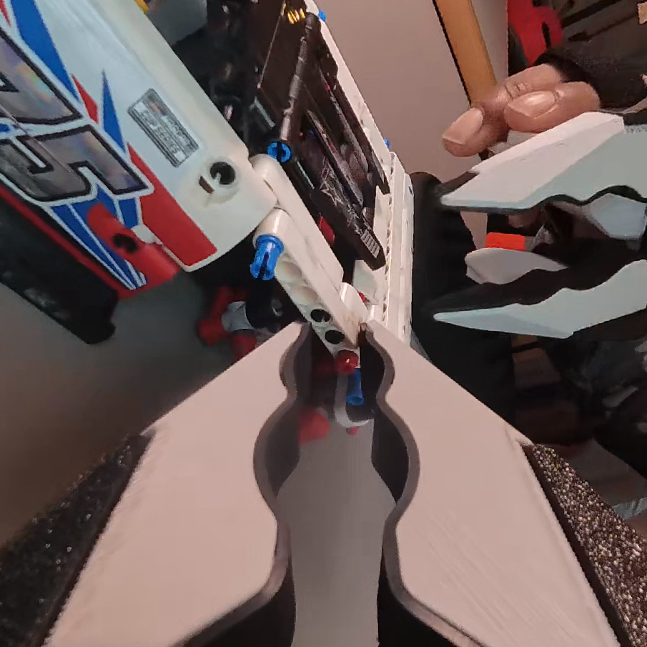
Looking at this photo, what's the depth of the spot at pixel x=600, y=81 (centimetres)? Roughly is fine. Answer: 21 cm
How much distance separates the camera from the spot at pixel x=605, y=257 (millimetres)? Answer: 222 mm
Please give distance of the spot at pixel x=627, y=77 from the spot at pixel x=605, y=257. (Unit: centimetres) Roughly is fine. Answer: 6 cm
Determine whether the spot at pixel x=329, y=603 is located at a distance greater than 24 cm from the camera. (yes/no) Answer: no
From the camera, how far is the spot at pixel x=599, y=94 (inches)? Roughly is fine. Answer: 8 in
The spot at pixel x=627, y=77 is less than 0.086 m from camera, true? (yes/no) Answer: no
